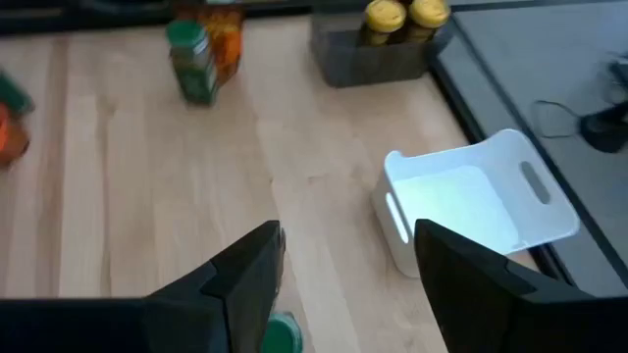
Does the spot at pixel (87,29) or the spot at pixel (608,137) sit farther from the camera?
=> The spot at pixel (608,137).
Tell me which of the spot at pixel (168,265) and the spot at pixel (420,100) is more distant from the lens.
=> The spot at pixel (420,100).
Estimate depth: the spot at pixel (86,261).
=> About 0.334 m.
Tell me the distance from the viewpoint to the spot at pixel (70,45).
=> About 0.458 m.
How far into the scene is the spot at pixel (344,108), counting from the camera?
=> About 0.473 m.
